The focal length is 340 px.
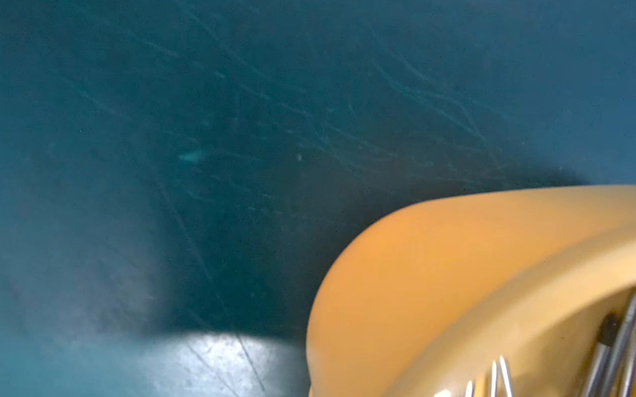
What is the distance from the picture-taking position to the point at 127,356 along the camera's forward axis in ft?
0.322

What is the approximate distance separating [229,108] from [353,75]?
0.033 meters

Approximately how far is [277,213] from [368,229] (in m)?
0.028

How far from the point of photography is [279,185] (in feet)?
0.308

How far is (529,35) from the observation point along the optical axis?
0.316 ft

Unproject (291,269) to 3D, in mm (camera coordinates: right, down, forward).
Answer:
(-8, 20, 101)

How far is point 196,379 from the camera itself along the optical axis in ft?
0.346

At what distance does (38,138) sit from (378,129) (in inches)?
3.26

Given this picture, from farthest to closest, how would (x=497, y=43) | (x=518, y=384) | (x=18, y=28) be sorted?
(x=518, y=384) > (x=497, y=43) > (x=18, y=28)

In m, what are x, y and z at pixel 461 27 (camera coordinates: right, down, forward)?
(0.039, -0.044, 0.092)

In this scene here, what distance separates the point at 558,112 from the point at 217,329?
124mm

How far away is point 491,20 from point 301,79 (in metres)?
0.056

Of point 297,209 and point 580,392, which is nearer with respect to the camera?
point 297,209

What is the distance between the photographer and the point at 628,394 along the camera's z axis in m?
0.124

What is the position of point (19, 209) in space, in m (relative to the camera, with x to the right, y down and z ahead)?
(-0.071, 0.002, 0.083)

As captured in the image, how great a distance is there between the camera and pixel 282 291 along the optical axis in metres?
0.102

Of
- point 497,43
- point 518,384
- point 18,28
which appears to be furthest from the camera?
point 518,384

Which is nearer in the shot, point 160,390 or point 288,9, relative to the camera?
point 288,9

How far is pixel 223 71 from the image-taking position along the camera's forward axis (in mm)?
84

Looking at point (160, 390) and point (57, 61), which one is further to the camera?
point (160, 390)

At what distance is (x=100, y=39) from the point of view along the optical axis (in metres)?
0.077

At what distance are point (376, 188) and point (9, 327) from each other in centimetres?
10.5

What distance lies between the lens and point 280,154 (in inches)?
3.61
